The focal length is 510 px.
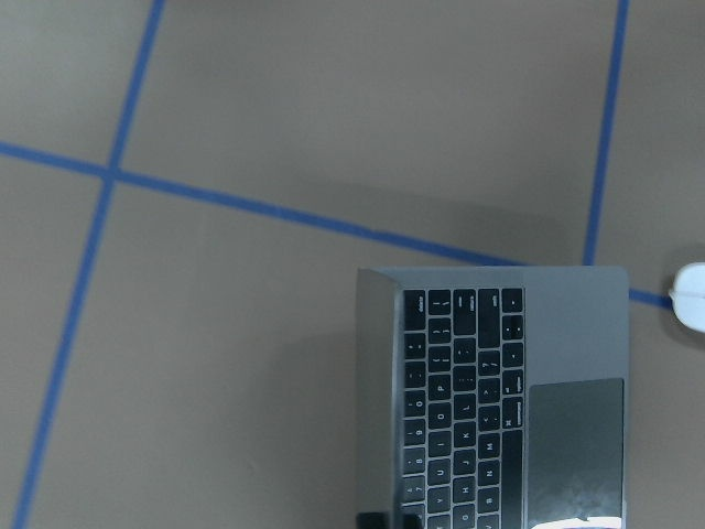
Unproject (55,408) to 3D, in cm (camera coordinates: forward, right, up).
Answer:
(38.4, -22.3, -10.7)

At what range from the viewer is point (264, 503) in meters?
0.39

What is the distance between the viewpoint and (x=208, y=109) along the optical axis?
1.369ft

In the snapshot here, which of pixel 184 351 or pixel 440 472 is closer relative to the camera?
pixel 440 472

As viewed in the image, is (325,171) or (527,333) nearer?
(527,333)

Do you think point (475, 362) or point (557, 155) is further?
point (557, 155)

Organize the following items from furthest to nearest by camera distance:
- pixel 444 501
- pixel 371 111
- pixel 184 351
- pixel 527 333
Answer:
1. pixel 371 111
2. pixel 184 351
3. pixel 527 333
4. pixel 444 501

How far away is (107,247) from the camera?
1.312 feet

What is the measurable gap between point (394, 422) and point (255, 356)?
0.514 feet

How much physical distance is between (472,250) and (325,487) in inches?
8.66

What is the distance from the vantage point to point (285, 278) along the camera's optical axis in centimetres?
40.8

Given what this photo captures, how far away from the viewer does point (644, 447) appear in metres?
0.41

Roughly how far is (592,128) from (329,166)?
0.23 meters

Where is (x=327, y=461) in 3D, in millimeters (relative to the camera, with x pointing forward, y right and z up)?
(393, -19, -150)

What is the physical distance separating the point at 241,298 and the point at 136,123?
165 mm

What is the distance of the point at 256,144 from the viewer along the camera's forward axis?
0.42 meters

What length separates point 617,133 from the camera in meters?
0.44

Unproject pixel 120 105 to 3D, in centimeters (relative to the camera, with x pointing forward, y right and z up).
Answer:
(41.2, -18.7, 13.0)

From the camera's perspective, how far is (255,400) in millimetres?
395

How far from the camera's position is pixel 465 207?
427 mm

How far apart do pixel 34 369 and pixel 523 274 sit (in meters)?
0.36

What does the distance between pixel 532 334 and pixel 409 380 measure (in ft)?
0.27

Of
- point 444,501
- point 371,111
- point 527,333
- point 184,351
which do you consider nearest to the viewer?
point 444,501
